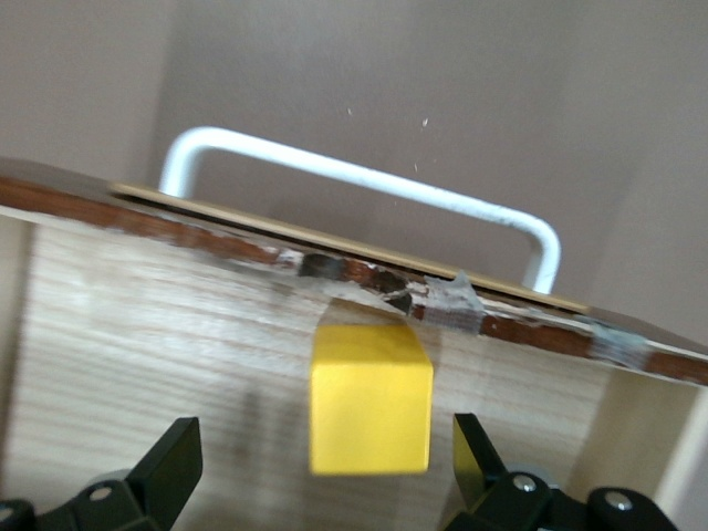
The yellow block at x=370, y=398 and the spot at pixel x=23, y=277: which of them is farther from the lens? the spot at pixel x=23, y=277
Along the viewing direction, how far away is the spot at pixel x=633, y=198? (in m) 0.323 m
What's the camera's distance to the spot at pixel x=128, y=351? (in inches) 8.1 in
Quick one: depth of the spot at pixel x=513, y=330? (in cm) 14.4 cm
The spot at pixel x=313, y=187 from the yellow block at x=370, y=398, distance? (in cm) 19.6 cm
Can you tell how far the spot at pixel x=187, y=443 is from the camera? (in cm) 13.7 cm
